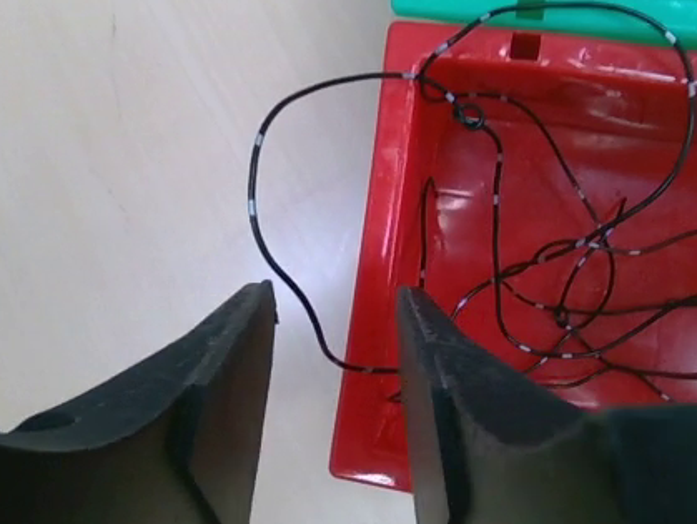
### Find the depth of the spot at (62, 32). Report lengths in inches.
Approximately 10.3in.

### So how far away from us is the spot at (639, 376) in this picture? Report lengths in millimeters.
Approximately 227mm.

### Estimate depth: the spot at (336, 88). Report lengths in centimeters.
Approximately 24.3cm.

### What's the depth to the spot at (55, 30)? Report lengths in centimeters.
Approximately 26.2cm.

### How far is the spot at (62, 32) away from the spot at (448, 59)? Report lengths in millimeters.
Approximately 179mm.

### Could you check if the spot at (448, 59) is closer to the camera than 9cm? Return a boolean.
False

